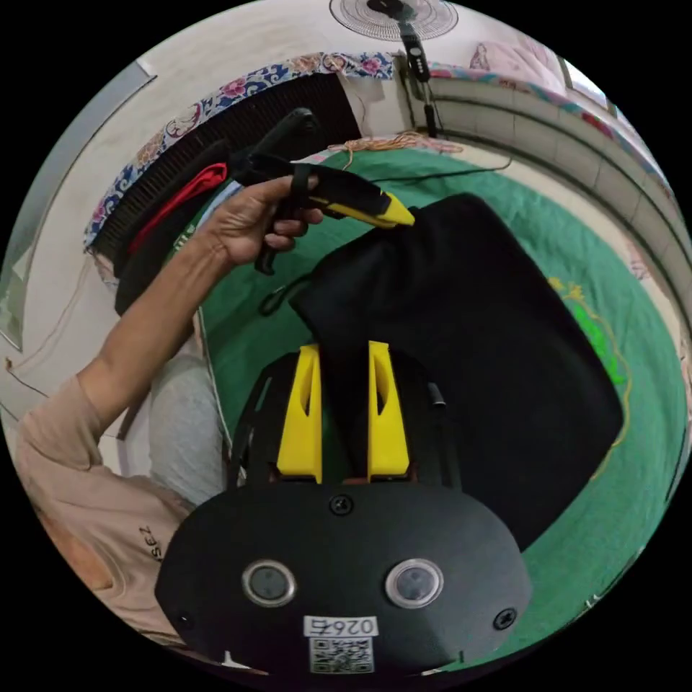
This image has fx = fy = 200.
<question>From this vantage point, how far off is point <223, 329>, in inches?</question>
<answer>Somewhere near 15.5 in.</answer>
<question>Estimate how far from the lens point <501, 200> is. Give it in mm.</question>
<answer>290 mm or so.</answer>
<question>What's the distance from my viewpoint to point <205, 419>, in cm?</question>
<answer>Depth: 32.2 cm.</answer>
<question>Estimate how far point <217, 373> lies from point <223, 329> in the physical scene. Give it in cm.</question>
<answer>~10.3 cm</answer>
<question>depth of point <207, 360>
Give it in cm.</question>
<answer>Somewhere near 37.9 cm.</answer>
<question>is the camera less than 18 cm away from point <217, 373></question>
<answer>Nope.</answer>
